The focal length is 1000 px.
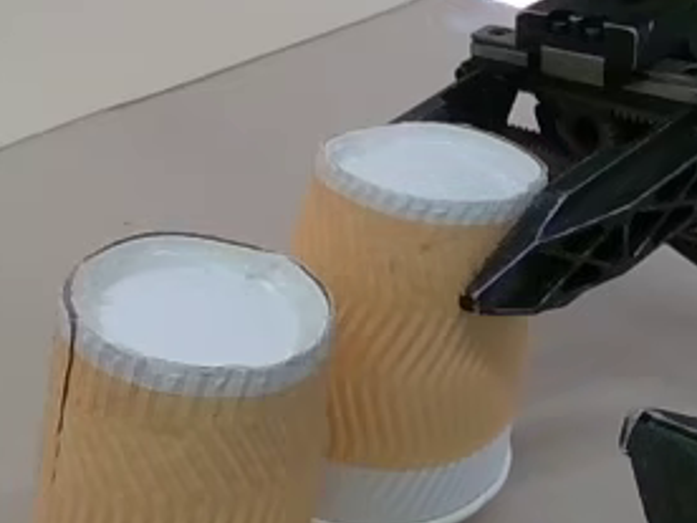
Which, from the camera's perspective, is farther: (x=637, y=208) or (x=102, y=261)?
(x=637, y=208)

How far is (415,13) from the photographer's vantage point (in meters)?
0.72

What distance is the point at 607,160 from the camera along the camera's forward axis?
0.819 feet

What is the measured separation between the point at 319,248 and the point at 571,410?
11.6 centimetres

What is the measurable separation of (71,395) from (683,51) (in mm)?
185

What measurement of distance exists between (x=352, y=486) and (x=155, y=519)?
0.239 ft

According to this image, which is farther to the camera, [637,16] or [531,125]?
[531,125]

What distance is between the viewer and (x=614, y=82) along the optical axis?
27.2 centimetres

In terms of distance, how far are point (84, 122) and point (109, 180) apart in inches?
2.43

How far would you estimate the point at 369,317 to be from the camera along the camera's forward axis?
225 millimetres

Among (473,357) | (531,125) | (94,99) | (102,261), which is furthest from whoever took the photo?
(94,99)

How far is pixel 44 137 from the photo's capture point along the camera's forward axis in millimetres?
430

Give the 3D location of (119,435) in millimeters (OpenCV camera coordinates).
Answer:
(-40, 31, 170)

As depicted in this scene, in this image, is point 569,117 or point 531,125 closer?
point 569,117

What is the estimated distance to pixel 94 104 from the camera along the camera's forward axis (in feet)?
1.56

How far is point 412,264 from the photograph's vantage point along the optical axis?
22.0 cm

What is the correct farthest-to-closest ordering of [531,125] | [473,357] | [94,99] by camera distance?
[94,99]
[531,125]
[473,357]

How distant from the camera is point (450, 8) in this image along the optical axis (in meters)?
0.75

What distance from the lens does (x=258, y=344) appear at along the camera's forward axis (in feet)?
0.58

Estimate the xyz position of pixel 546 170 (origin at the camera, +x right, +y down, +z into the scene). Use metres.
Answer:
(0.045, -0.020, 0.242)

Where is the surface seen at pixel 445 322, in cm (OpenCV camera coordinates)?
(2.1, 1.4, 22.6)

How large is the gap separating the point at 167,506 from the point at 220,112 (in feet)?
1.12

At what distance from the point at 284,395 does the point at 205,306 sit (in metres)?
0.02
